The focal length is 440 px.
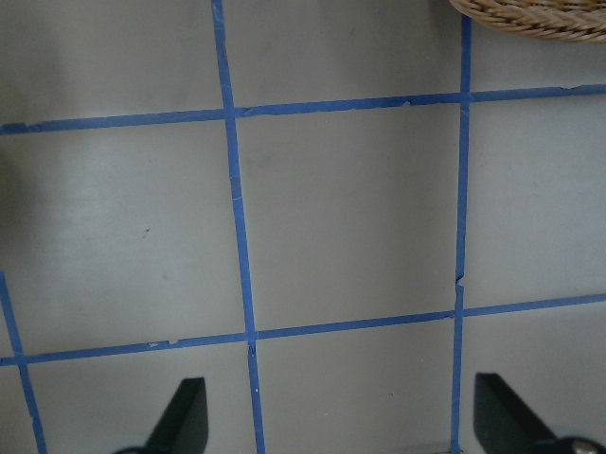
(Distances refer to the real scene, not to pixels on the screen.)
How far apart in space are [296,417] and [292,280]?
173 millimetres

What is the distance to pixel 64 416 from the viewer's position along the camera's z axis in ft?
1.588

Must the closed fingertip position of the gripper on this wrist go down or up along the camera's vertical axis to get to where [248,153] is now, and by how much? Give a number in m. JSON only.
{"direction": "up", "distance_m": 0.132}

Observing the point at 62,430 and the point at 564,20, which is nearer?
the point at 564,20

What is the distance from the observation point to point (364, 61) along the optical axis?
0.423 m

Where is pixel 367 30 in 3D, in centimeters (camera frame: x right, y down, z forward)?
(6.0, -18.8, 41.6)

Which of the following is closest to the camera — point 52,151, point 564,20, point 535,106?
point 564,20

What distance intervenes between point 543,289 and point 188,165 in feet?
1.371

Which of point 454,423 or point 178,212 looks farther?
point 454,423

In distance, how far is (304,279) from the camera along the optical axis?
0.473 m

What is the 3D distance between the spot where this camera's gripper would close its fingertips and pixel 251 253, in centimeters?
30.8

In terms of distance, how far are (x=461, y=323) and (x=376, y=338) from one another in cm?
10.1

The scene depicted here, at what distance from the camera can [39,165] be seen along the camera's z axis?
1.368ft

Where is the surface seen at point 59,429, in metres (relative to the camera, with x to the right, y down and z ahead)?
(-0.273, 0.225, 0.488)

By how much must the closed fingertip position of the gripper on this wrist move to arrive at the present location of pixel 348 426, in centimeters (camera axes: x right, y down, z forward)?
(4.1, 18.0, 36.7)

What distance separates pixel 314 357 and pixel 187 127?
0.284 m

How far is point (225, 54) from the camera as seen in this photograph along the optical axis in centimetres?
40.9

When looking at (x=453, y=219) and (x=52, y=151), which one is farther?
(x=453, y=219)

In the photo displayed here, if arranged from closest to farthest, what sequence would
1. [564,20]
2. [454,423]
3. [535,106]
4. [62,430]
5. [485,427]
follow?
[485,427]
[564,20]
[535,106]
[62,430]
[454,423]

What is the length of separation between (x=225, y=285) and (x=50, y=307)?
180 millimetres

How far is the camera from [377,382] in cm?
51.6

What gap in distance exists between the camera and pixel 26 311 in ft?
1.476

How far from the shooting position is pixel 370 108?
434mm

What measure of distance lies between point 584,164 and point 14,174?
0.581 m

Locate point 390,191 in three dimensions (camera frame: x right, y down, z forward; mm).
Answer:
(90, -39, 458)

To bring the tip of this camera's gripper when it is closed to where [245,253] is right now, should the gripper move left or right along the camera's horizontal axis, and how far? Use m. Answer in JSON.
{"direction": "left", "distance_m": 0.073}

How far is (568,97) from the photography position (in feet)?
1.483
